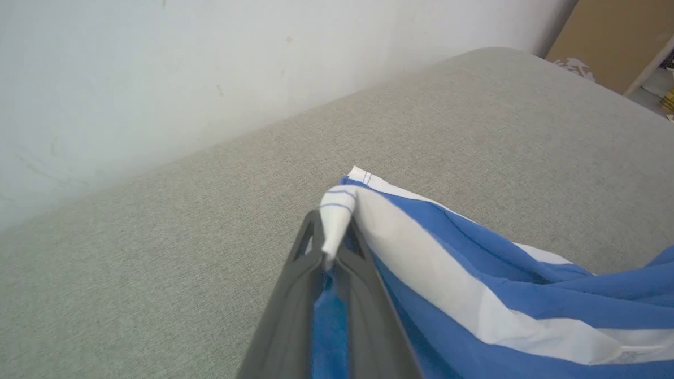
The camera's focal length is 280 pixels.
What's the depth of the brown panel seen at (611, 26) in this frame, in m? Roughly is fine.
0.72
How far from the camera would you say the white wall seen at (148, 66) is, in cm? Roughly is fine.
35
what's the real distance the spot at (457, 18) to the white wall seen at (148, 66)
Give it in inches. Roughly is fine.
23
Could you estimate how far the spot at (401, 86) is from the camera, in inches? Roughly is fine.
17
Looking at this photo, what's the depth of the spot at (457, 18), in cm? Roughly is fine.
56
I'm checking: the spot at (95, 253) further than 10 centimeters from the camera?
Yes.
